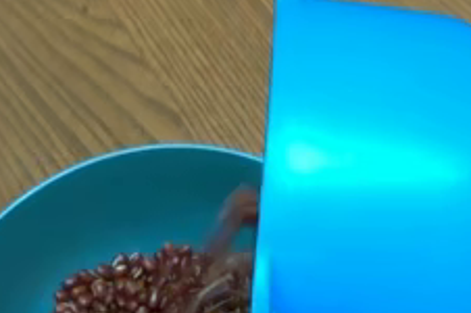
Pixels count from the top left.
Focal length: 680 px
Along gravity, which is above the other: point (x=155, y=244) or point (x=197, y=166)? point (x=197, y=166)
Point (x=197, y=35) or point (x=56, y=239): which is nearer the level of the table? point (x=197, y=35)
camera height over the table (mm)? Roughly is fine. 331 mm
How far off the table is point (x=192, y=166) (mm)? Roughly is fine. 95 mm
